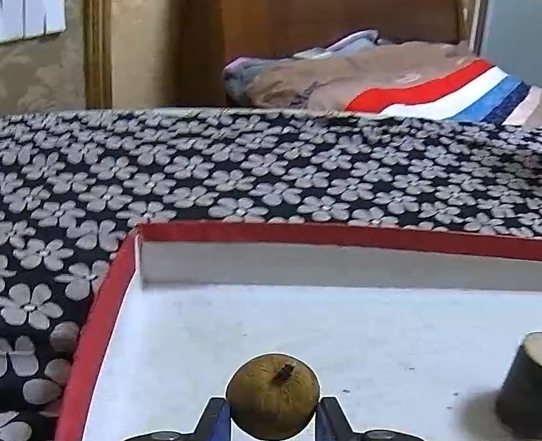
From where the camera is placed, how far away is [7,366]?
201 millimetres

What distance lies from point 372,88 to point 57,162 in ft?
2.748

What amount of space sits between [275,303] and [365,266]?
0.052m

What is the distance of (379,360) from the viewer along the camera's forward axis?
236 mm

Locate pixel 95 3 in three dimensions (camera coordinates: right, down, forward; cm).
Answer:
(-34.1, -43.7, 94.0)

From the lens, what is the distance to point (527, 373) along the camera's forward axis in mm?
193

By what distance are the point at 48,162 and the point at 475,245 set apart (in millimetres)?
342

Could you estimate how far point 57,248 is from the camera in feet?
0.993

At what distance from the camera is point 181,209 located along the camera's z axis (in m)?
0.362

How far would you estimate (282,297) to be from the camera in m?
0.267

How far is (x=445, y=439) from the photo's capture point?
7.68 inches

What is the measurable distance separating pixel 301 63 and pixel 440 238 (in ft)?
3.290

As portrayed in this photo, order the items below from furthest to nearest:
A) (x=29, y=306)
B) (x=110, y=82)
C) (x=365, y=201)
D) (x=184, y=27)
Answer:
(x=184, y=27) → (x=110, y=82) → (x=365, y=201) → (x=29, y=306)

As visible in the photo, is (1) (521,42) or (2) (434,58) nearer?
(2) (434,58)

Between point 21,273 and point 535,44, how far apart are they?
3638mm

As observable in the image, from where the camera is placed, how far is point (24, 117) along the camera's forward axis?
1.763 feet

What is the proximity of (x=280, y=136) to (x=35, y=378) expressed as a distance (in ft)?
1.166

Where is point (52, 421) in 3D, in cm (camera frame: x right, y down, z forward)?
(-8.7, 7.7, 18.4)

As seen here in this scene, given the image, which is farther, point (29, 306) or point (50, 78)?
point (50, 78)

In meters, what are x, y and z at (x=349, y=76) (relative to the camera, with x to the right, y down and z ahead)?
(0.181, -0.339, 1.191)

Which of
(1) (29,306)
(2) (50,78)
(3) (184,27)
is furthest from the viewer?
(3) (184,27)

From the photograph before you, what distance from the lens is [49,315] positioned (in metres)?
0.244

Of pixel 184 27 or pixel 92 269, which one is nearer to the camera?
pixel 92 269
